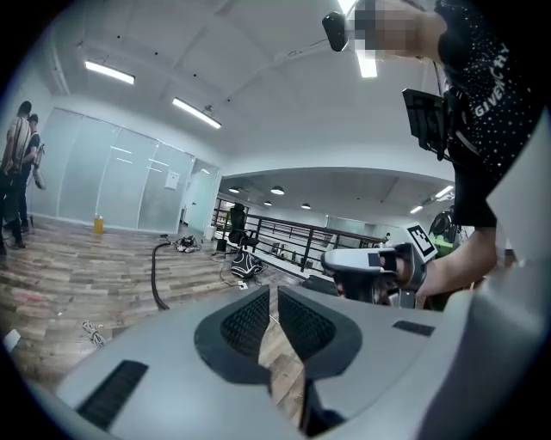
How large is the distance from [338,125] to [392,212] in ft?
20.895

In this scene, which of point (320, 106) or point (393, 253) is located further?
point (320, 106)

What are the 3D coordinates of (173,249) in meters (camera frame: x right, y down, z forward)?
(-2.063, 0.572, 2.201)

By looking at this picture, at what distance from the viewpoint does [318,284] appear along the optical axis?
170.4 cm

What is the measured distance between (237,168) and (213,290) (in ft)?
12.204

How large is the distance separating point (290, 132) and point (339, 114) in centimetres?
128.0

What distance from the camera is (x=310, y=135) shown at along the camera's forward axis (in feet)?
8.736

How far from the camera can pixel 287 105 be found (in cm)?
264.0

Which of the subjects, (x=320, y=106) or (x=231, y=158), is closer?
(x=320, y=106)

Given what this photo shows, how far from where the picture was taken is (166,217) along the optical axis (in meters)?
3.117

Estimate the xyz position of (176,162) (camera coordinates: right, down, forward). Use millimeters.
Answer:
(-2878, -1718, 3066)

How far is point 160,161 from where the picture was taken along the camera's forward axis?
8.807ft

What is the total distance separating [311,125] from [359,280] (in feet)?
11.645

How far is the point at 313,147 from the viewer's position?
259.3cm

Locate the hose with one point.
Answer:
[154,277]

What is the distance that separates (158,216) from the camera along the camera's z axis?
2.923 metres

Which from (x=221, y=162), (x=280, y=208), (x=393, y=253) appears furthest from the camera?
(x=280, y=208)

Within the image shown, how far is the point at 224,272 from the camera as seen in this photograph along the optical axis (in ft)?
6.160
